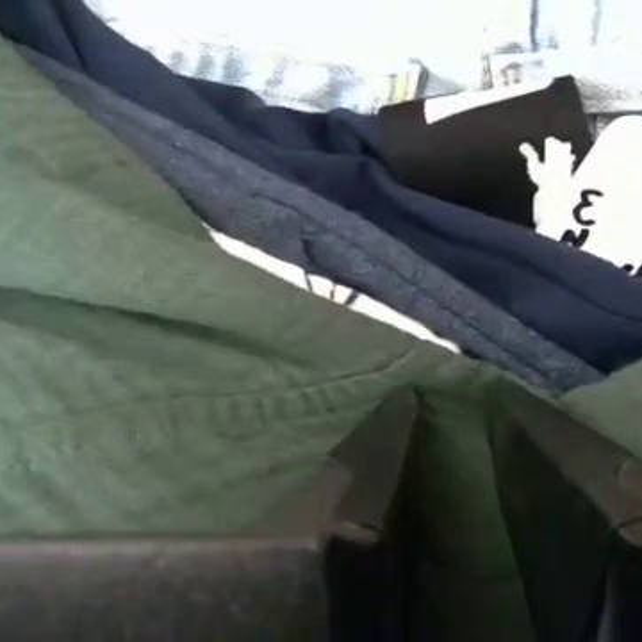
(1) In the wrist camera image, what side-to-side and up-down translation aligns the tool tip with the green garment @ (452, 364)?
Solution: 0.0 centimeters to the left and 1.1 centimeters up
